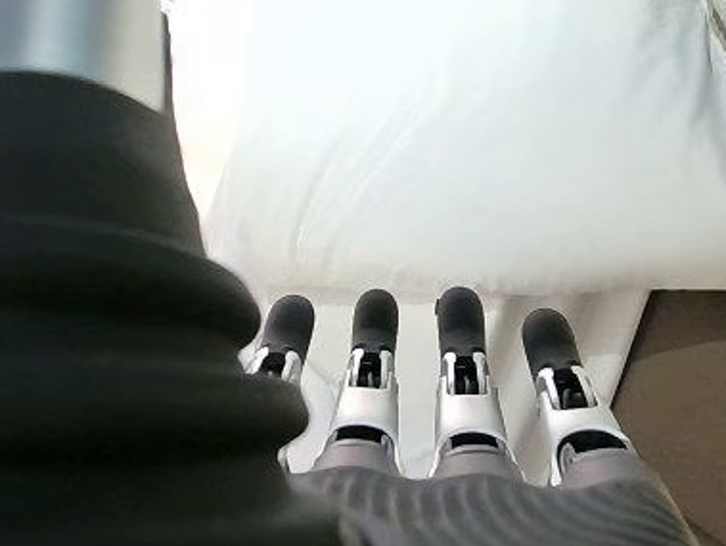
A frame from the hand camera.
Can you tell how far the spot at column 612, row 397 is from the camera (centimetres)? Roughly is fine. 57
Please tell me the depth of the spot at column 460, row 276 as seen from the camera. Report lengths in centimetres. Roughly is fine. 55
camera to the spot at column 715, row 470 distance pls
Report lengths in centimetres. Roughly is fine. 50
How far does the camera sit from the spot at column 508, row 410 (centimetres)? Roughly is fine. 57
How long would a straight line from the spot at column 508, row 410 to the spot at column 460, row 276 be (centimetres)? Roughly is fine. 13
